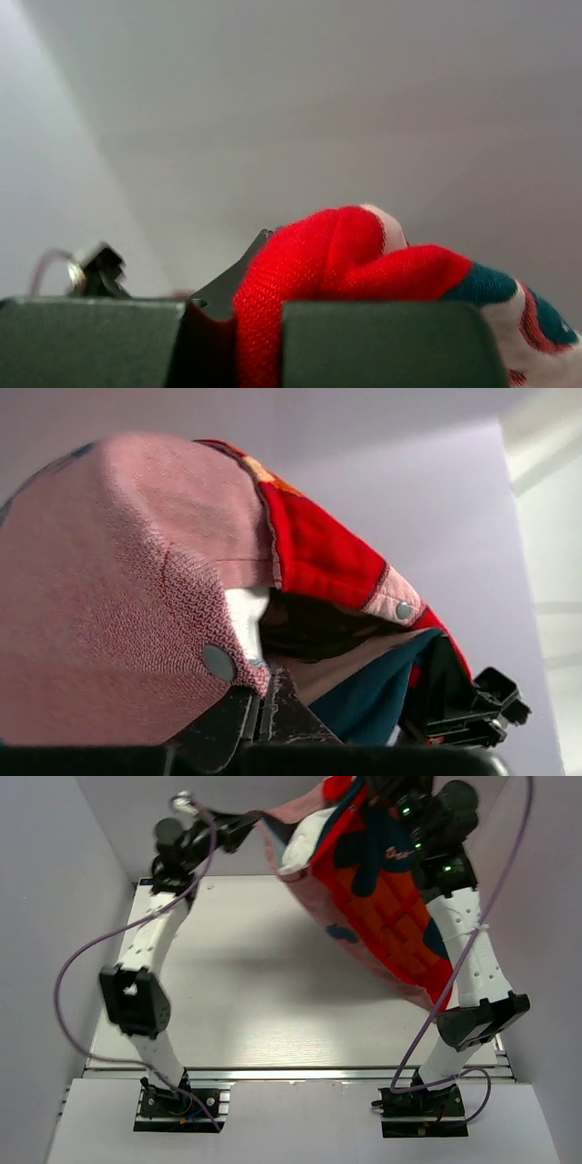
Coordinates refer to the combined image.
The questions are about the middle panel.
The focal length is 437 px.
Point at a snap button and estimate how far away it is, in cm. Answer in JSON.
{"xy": [218, 661], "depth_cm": 12.5}
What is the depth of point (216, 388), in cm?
51.5
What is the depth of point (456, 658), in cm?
37.2
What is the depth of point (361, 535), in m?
0.816
